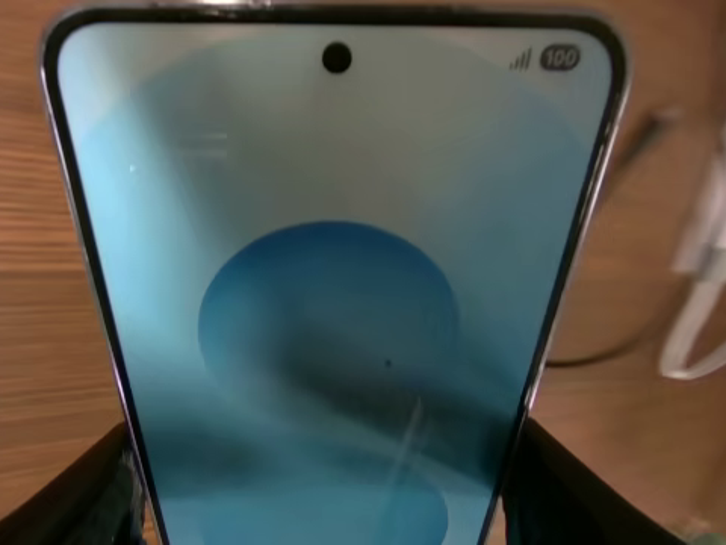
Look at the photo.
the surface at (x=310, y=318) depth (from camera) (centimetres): 7
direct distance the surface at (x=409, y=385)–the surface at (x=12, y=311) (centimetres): 15
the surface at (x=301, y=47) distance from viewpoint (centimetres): 6
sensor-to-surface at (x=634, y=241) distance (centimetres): 34
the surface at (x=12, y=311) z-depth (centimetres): 16
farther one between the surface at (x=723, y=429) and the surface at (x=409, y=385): surface at (x=723, y=429)
